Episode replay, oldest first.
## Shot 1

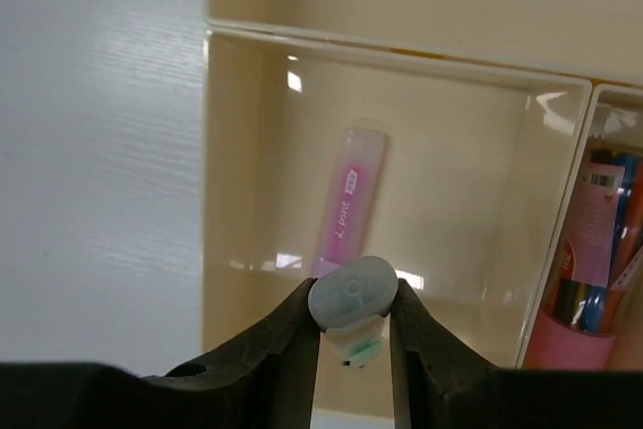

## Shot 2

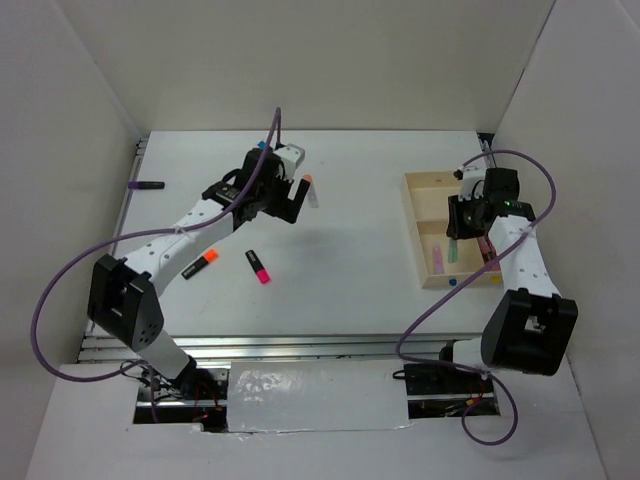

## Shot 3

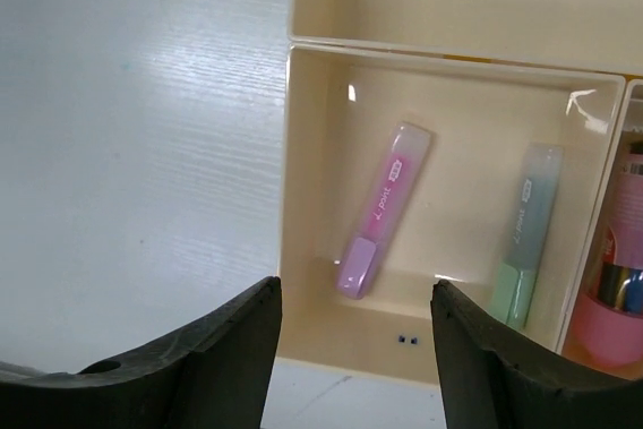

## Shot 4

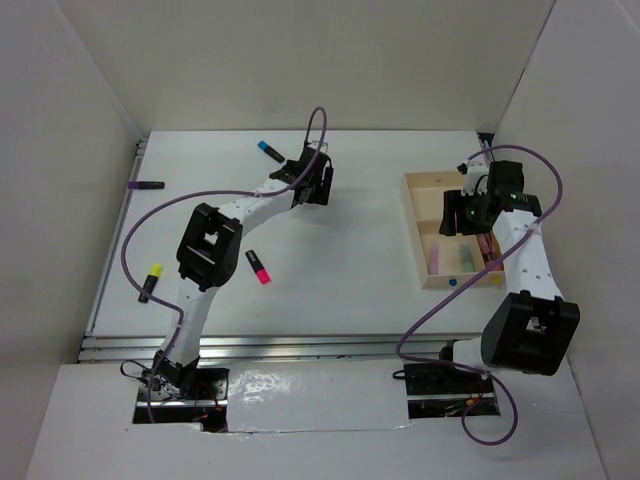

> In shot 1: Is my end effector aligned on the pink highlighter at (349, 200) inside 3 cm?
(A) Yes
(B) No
(B)
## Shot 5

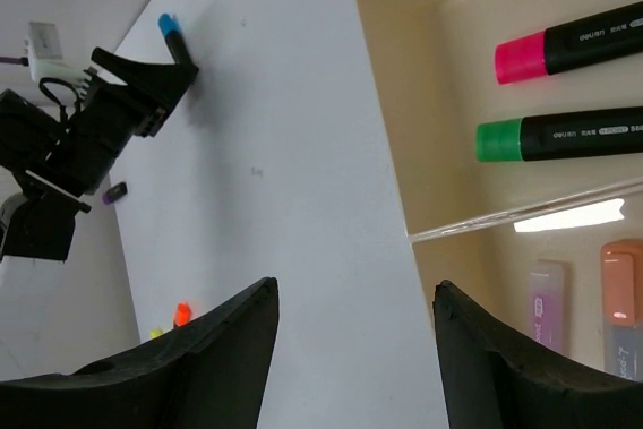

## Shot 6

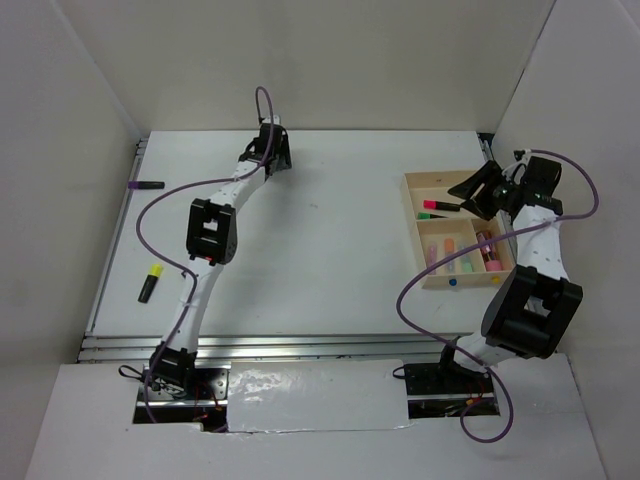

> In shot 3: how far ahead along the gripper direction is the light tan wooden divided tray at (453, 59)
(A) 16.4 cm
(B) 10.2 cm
(B)
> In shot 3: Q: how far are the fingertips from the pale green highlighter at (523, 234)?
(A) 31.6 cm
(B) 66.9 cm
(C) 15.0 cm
(C)
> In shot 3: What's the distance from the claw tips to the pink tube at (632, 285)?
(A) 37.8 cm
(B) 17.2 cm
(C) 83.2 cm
(B)
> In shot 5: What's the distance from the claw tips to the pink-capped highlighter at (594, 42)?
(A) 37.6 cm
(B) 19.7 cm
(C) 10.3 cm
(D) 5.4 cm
(B)
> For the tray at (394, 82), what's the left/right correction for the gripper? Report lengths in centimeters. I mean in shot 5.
right: 1.9 cm
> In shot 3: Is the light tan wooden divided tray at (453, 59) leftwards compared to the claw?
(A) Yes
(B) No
(B)
